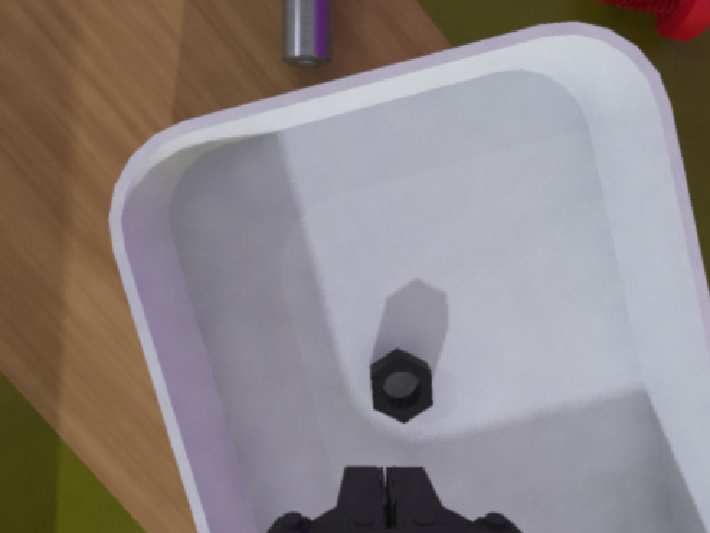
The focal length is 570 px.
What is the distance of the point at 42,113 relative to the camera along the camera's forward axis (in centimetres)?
24.3

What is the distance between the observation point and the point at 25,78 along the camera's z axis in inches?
9.48

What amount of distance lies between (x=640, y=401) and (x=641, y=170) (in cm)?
11.0

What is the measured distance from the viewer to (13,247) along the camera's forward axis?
250mm

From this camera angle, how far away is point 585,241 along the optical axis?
0.828 ft

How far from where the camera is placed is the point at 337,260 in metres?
0.251

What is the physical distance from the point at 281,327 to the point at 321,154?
3.08 inches

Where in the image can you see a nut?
[408, 402]

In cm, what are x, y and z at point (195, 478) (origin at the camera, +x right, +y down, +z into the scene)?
(-5.8, 7.6, 20.7)

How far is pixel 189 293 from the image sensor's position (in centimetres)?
25.2

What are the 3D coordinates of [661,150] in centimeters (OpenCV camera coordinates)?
(10.5, -4.0, 19.7)

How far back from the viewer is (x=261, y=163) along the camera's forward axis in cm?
24.5

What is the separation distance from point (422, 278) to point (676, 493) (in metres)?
0.146

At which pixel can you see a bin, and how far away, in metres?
(464, 268), 0.253 metres

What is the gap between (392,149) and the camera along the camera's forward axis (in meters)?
0.245
